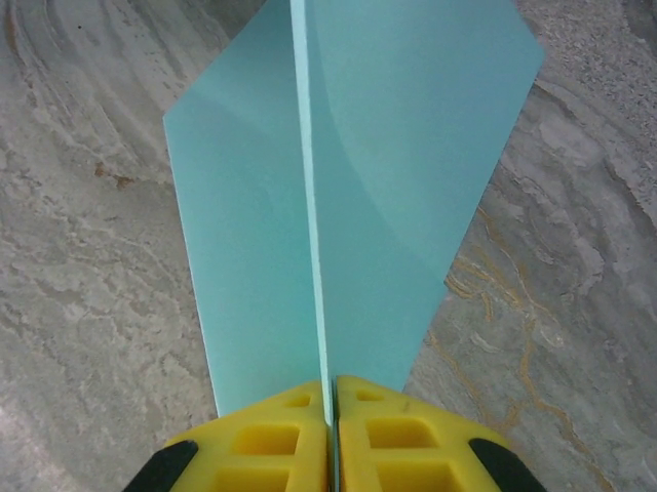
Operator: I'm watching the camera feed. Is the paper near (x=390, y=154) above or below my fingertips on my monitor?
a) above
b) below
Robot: a) above
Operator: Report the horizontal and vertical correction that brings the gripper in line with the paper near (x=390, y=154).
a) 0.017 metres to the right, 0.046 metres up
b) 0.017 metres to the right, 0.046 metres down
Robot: a) 0.017 metres to the right, 0.046 metres up
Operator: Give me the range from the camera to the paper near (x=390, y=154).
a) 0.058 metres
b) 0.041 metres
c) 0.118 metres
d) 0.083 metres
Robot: c) 0.118 metres
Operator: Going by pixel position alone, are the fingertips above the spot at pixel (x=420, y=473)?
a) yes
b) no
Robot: a) yes
